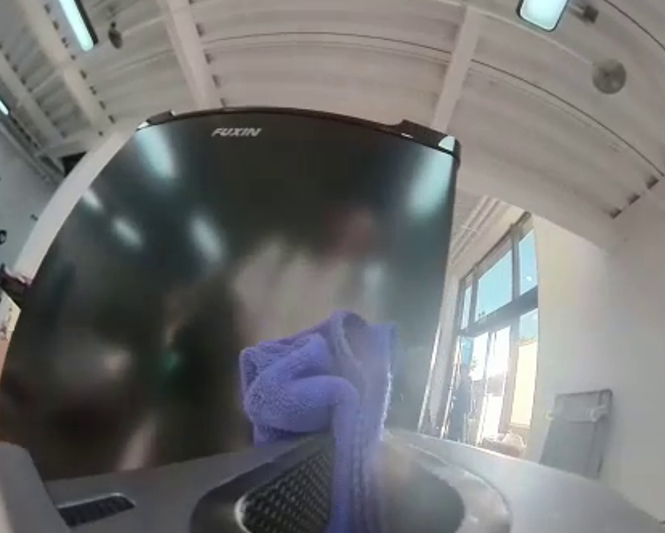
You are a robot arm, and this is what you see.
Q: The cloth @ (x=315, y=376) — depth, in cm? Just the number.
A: 9.6
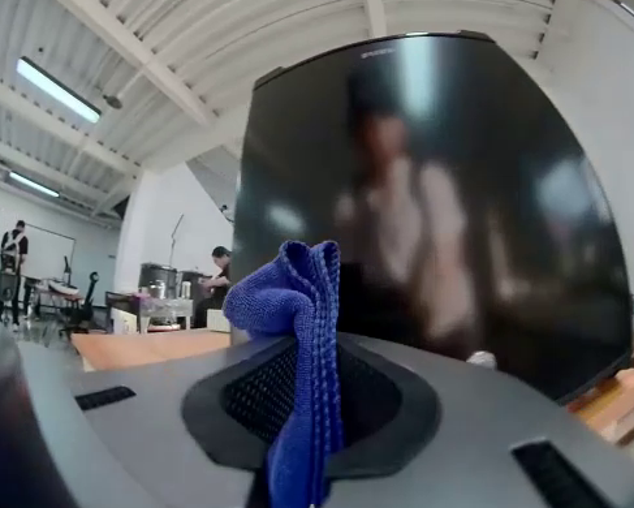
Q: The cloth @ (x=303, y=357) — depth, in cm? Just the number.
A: 9.4
